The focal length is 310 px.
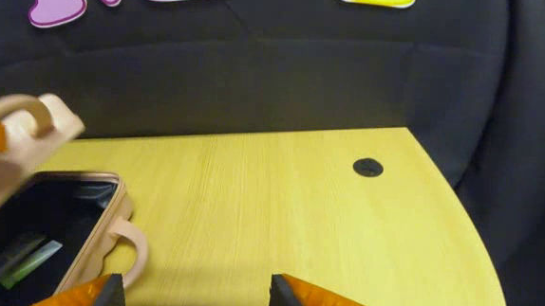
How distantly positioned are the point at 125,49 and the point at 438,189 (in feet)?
1.99

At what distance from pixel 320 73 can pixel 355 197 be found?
0.25 metres

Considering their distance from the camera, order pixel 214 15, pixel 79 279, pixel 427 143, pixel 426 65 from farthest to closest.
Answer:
1. pixel 427 143
2. pixel 426 65
3. pixel 214 15
4. pixel 79 279

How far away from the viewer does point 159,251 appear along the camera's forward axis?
37.4 centimetres

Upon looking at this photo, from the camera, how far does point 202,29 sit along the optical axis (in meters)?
0.45

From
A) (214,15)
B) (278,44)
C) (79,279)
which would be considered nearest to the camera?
(79,279)

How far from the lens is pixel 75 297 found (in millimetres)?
95

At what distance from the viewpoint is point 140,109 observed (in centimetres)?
54.2

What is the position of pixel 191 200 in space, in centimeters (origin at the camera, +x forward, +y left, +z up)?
(47.2, 12.8, -8.7)

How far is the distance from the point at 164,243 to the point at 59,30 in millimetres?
439

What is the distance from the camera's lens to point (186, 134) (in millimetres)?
603

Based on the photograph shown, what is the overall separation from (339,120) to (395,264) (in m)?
0.35

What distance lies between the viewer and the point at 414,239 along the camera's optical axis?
393 millimetres

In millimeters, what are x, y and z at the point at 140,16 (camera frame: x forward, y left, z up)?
(409, 196, 252)

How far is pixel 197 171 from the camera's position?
53.8 cm

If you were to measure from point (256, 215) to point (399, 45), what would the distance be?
0.43 meters

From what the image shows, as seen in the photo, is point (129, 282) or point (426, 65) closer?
point (129, 282)

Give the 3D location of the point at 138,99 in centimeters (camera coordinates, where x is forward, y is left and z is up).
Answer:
(52.3, 24.8, 11.7)

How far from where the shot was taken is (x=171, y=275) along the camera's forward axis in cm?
34.1

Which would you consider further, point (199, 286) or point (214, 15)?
point (214, 15)

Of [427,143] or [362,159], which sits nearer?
[362,159]

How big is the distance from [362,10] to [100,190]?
545 mm

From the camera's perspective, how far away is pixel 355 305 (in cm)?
11.1
